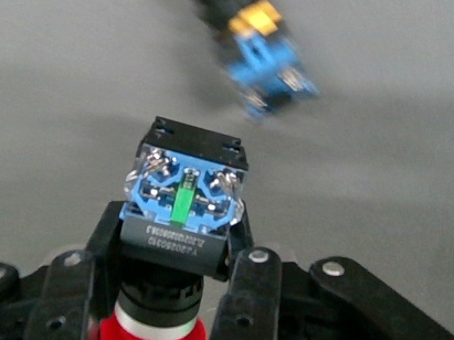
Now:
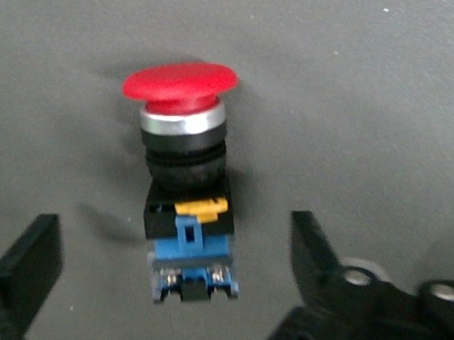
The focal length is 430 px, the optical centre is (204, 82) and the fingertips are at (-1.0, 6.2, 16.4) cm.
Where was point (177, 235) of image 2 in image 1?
[246, 57]
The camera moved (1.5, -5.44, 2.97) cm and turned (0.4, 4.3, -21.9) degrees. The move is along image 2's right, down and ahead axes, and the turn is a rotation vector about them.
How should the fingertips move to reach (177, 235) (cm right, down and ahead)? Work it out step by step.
Match in image 1: (246, 57)
Lens distortion: small
With the camera's turn undone = (246, 57) rotated by (-0.4, -4.3, 21.9) degrees = (220, 71)
Parallax in y = 71 - 235 = -164 px
Pixels from centre = 71 - 82 = -11 px
Depth = (focal length × move down - pixels from centre × move ahead) / parallax = (430 × (-5.44) - (-11) × 2.97) / (-164) = (-2339.2 - (-32.67)) / (-164) = -2306.53 / (-164) = 14.1 cm
Right of the camera = (x - centre x) × depth / focal length = (177 - 204) × 14.1 / 430 = -0.9 cm
Down from the camera = (y - centre y) × depth / focal length = (235 - 82) × 14.1 / 430 = 5.0 cm
Offset = (right, down, depth) - fingertips = (-0.9, 5.0, 14.1) - (-1.0, 6.2, 16.4) = (0.1, -1.2, -2.3) cm
If I closed now, would that point be between the fingertips? maybe
